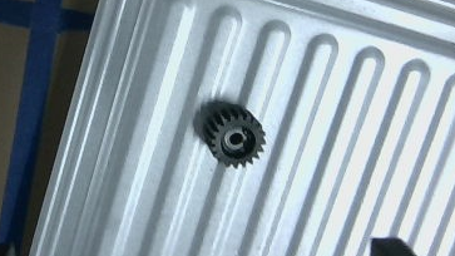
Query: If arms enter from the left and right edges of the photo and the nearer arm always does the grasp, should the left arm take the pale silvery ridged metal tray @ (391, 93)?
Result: no
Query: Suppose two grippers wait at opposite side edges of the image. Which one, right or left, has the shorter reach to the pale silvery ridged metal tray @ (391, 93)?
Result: right
